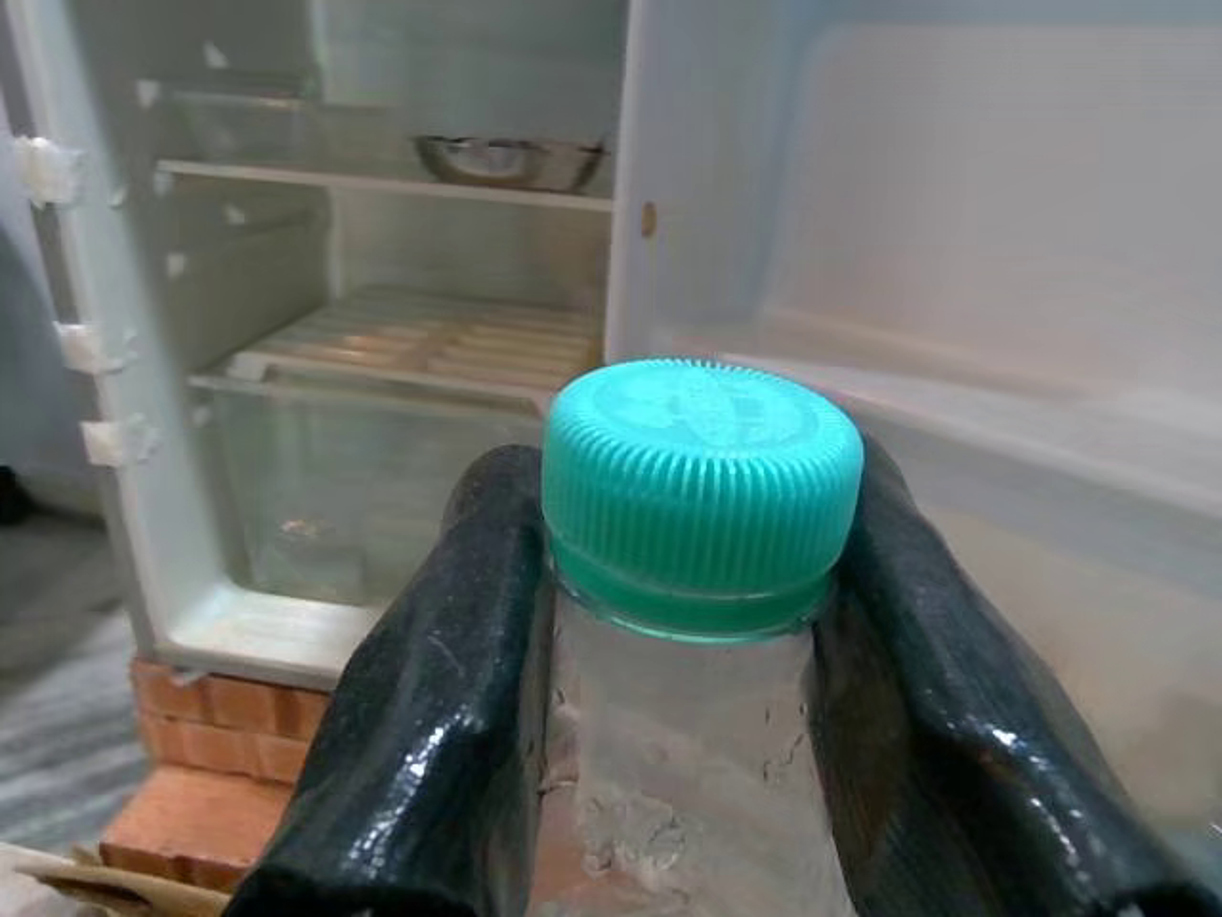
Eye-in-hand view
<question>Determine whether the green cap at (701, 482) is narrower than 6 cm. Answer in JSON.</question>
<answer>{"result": true}</answer>
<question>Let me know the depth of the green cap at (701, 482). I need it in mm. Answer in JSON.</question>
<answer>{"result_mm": 63}</answer>
